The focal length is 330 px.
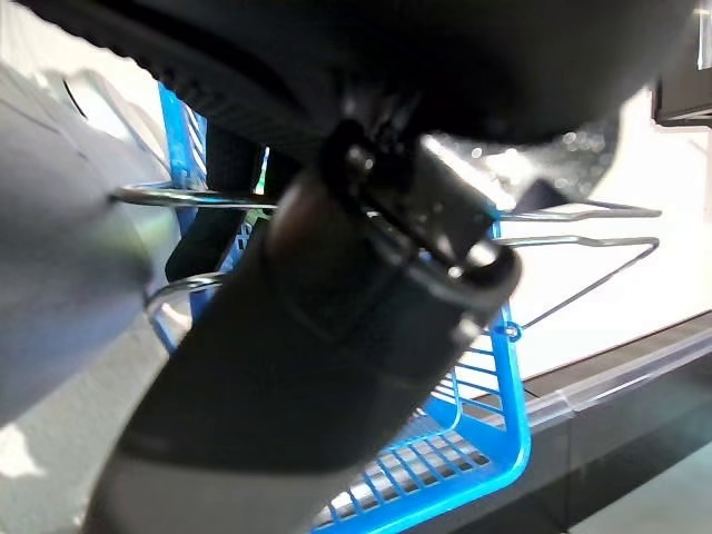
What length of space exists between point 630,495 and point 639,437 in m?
0.141

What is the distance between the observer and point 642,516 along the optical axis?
2.382 ft

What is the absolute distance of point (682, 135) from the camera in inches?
35.11

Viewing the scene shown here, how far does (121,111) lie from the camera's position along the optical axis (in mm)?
482

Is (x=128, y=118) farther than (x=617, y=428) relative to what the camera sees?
No

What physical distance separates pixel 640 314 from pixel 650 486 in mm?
436

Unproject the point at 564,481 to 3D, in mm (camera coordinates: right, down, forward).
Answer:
(449, 423, 721)

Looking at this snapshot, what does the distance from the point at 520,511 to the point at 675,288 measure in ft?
2.659

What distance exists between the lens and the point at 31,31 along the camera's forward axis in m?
0.433

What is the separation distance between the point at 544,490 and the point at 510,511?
0.093m

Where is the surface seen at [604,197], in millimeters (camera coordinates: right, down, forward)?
(610, -213, 822)

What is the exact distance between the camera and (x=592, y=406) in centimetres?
71.3

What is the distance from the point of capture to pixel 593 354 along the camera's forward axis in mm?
877

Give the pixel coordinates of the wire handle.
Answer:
[565, 216]

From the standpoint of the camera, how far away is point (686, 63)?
2.413 feet

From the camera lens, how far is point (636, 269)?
2.963 ft

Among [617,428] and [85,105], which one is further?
[617,428]

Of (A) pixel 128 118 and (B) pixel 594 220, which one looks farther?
(B) pixel 594 220
